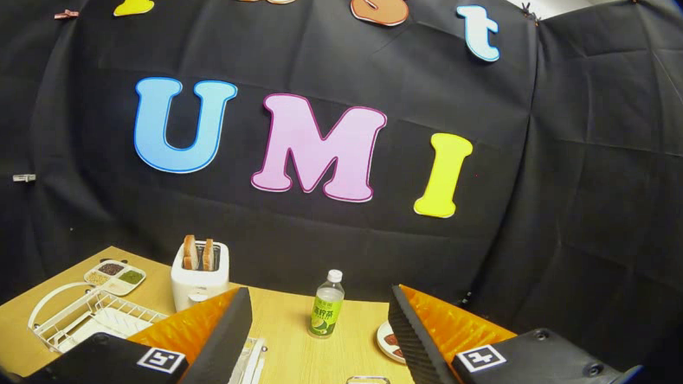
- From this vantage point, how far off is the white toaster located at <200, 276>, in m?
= 0.483
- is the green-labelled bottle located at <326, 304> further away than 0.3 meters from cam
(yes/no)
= Yes.
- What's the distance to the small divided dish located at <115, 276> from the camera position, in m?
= 0.536
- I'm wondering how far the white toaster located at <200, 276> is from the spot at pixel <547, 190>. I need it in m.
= 1.082
